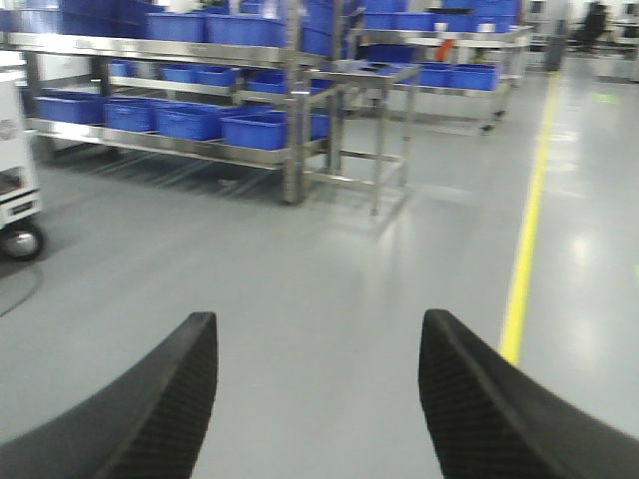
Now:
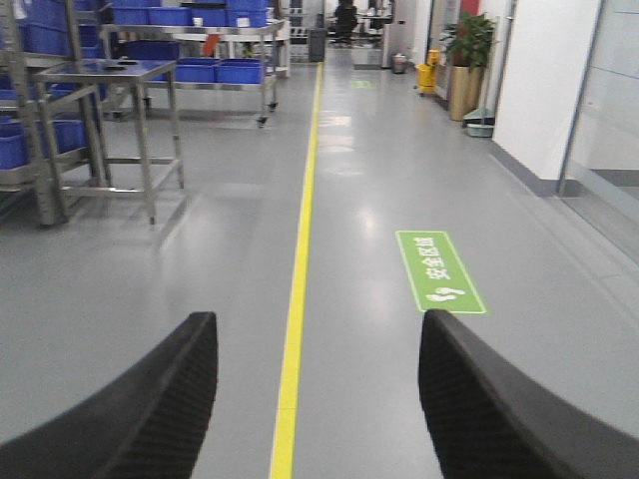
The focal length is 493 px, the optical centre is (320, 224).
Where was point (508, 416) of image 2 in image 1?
on the gripper
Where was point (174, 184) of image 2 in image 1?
[395, 181]
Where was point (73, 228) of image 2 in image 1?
[306, 208]
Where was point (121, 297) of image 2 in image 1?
[344, 275]
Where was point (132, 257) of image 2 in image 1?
[354, 242]
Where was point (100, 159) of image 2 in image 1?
[334, 150]
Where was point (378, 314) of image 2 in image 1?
[608, 352]
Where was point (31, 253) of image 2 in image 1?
[274, 223]
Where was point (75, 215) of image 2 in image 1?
[309, 197]
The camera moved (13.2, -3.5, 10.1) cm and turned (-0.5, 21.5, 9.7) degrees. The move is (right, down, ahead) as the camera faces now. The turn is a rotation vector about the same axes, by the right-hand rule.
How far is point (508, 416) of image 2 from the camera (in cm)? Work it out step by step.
In image 1: it moves with the camera, so can't triangulate
Depth by eye ≈ 7.5 cm
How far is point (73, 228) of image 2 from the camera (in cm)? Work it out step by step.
In image 1: (306, 208)
Lens distortion: small
Corrected for the turn = (306, 208) rotated by (0.5, -21.5, -9.7) degrees = (107, 222)
Disparity in x = 107 − 73 = 34 px
Pixels from centre = 107 − 320 = -213 px
Depth = (focal length × move right − pixels from centre × move ahead) ÷ disparity = (493 × 13.2 − (-213) × 10.1) ÷ 34 = (6507.6 − (-2151.3)) ÷ 34 = 8658.9 ÷ 34 = 254.7 cm
